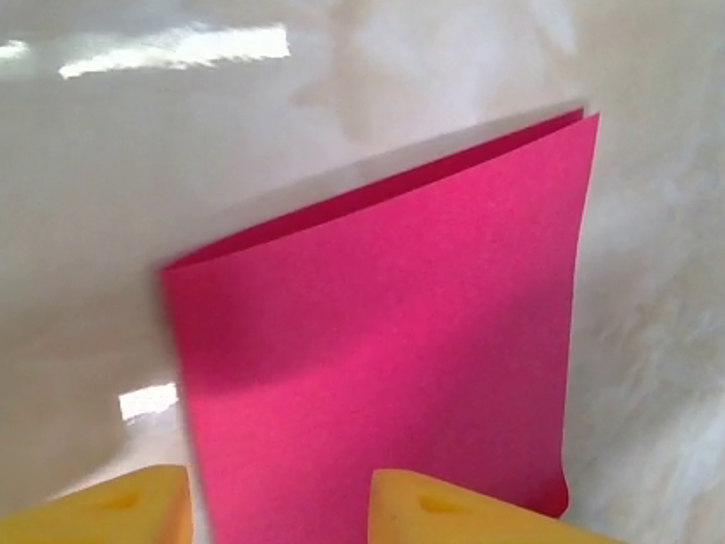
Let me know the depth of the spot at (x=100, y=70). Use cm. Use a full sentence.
In this image, the depth of the spot at (x=100, y=70) is roughly 7.8 centimeters.
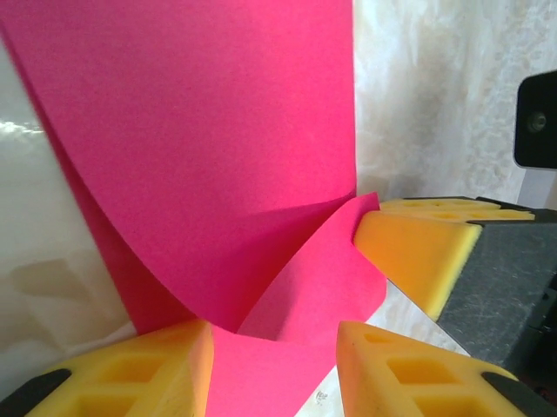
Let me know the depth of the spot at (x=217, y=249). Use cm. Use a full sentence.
In this image, the depth of the spot at (x=217, y=249) is roughly 9.2 centimeters.
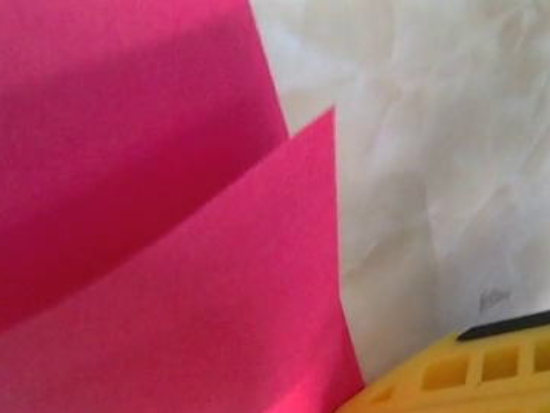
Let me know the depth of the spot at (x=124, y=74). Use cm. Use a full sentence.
In this image, the depth of the spot at (x=124, y=74) is roughly 9.0 centimeters.
